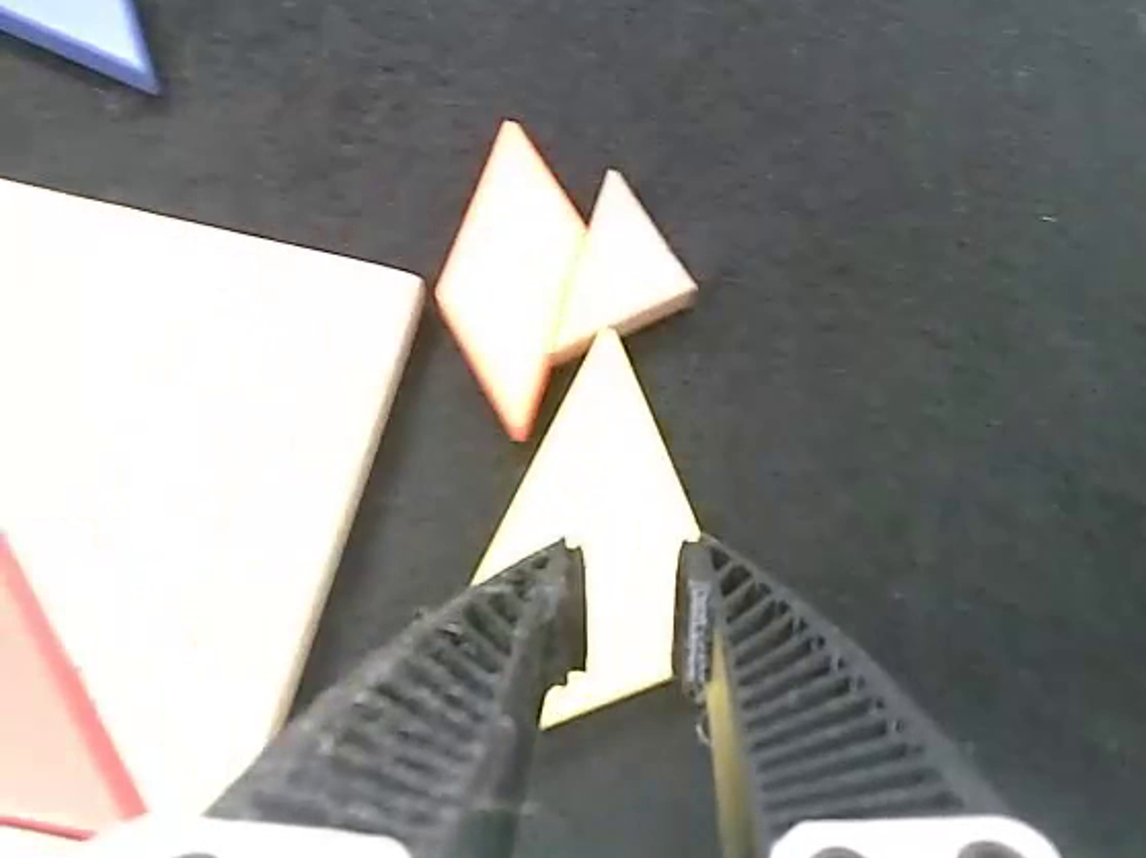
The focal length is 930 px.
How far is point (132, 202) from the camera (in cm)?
19.0
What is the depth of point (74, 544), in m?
0.163
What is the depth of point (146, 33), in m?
0.205
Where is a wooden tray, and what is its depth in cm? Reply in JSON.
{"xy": [167, 442], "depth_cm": 17.1}
